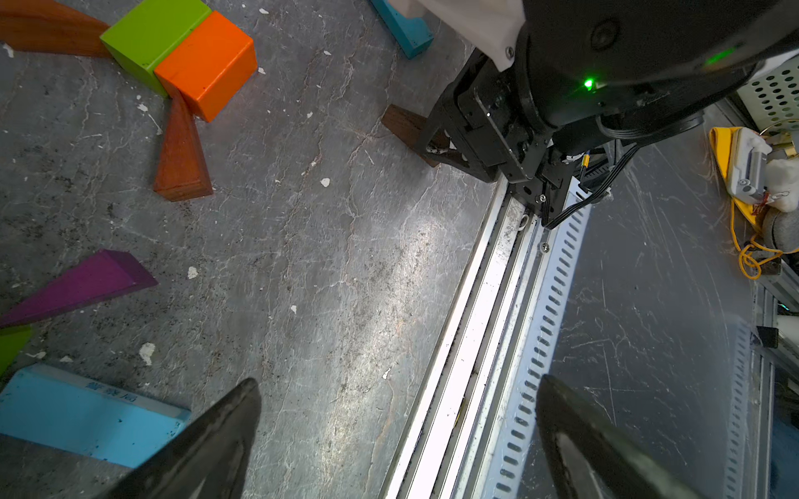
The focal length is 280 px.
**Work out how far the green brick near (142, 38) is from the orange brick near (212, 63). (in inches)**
1.5 inches

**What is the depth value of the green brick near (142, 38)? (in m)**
0.173 metres

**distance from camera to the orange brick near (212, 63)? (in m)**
0.186 metres

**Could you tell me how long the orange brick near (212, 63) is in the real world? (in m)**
0.059 metres

